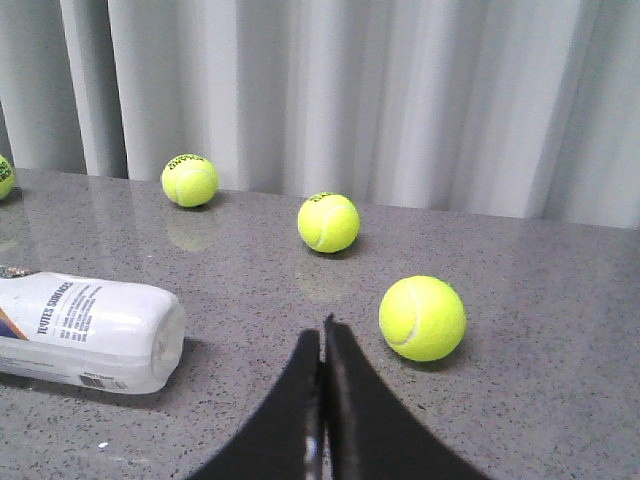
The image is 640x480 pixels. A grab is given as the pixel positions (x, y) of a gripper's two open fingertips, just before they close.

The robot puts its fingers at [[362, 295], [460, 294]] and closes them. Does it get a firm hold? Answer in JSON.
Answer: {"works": false, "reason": "slips"}

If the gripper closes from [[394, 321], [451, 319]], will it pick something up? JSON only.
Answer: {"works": false, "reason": "too_narrow"}

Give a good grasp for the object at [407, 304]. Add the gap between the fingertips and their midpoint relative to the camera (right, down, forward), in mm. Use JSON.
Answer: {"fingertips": [[369, 320], [476, 321]], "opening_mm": 86, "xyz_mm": [84, 73, 390]}

